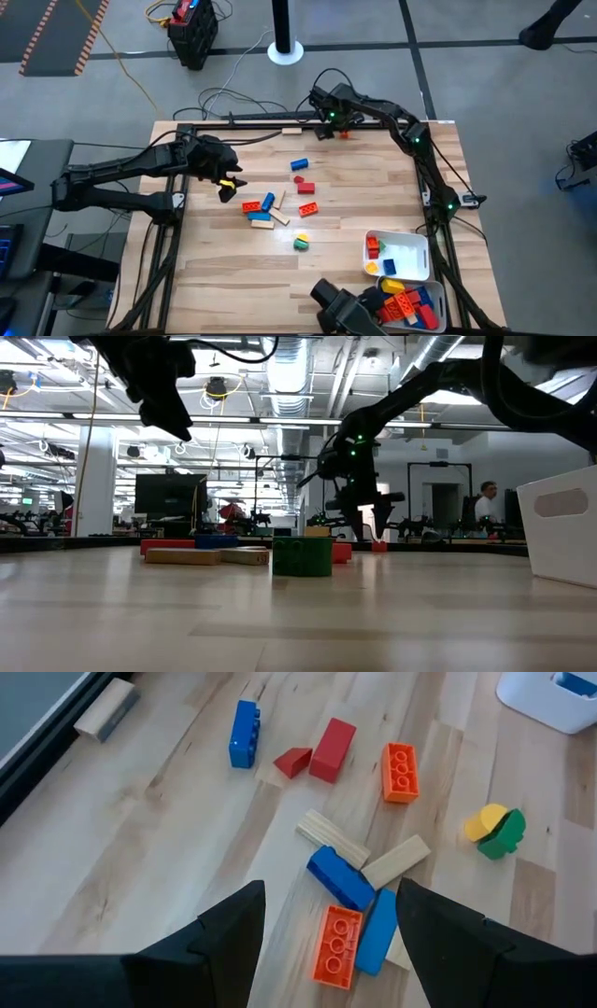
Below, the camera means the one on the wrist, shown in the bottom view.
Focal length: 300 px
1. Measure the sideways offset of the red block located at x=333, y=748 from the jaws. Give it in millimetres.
right 23
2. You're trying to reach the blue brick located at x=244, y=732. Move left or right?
left
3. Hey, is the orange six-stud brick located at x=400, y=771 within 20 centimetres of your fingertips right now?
No
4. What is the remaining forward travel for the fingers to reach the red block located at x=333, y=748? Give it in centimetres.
23.7
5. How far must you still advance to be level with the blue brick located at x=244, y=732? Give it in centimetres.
23.2
